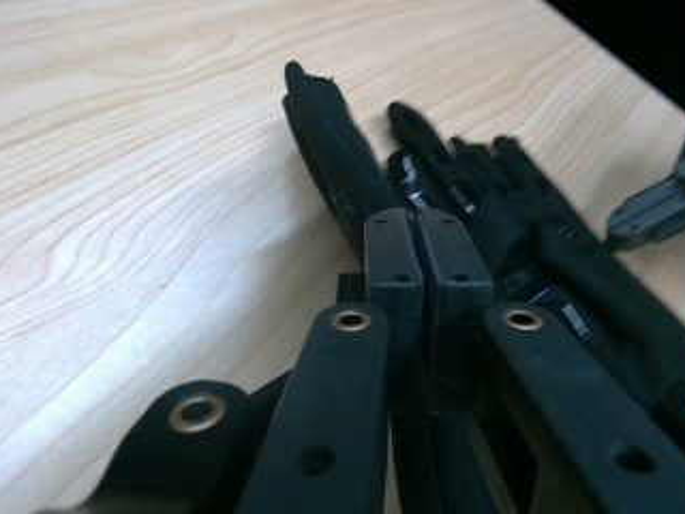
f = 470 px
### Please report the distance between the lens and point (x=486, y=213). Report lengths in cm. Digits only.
21.6

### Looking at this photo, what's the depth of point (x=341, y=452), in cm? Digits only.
5.1

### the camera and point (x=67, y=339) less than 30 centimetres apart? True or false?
True.

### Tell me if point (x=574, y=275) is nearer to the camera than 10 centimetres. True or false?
False.

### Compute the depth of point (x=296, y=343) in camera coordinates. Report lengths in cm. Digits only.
17.2

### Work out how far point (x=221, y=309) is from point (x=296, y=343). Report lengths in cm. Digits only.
3.0

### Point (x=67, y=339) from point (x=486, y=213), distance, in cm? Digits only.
17.4

